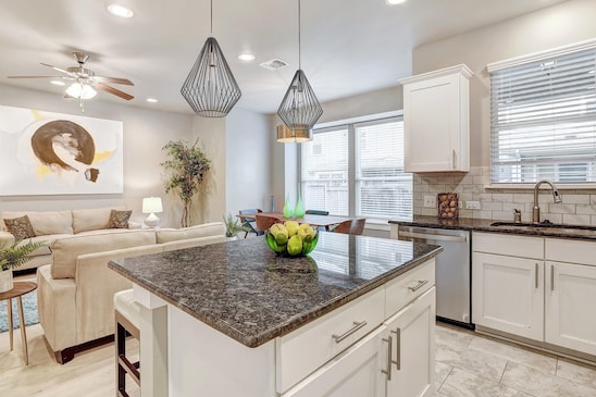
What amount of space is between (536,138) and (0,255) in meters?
4.34

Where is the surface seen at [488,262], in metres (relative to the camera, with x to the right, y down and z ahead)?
(1.51, 0.51, 2.67)

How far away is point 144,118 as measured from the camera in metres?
6.04

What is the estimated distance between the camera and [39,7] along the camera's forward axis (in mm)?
2504

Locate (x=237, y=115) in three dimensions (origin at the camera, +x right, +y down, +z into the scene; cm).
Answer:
(-115, -156, 597)

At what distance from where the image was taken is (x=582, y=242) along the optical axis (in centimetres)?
228

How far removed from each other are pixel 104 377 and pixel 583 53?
431 cm

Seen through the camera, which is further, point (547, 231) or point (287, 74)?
point (287, 74)

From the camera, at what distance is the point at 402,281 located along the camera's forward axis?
1495mm

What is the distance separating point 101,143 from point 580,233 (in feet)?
20.9

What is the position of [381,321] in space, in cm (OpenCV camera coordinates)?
(33, 49, 132)

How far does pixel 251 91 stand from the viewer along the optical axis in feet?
16.4

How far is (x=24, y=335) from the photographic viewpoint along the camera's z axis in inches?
88.9

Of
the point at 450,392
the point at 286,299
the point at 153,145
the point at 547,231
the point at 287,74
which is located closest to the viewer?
the point at 286,299

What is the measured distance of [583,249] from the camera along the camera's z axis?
2287mm

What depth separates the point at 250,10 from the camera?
2.71 meters

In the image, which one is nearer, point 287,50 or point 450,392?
point 450,392

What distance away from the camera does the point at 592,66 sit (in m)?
2.64

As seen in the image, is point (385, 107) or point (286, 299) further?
point (385, 107)

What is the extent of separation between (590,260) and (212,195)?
5.28 m

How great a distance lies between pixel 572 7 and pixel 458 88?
98 cm

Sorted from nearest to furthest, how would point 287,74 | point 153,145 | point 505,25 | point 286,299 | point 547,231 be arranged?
point 286,299 < point 547,231 < point 505,25 < point 287,74 < point 153,145

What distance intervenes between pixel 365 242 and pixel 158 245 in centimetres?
169
